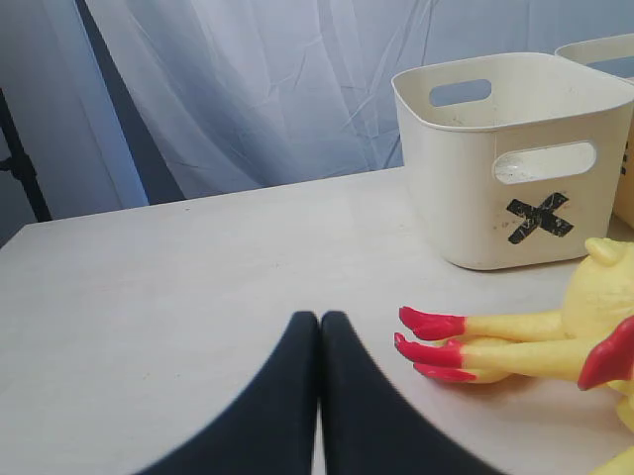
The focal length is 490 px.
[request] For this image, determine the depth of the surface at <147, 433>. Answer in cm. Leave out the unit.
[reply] 34.8
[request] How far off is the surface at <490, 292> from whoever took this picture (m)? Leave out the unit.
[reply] 0.424
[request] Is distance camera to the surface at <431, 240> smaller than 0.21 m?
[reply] No
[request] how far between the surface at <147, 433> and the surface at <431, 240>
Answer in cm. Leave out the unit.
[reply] 31.4
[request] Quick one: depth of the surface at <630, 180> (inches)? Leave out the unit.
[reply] 17.7
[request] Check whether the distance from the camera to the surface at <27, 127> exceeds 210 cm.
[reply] No
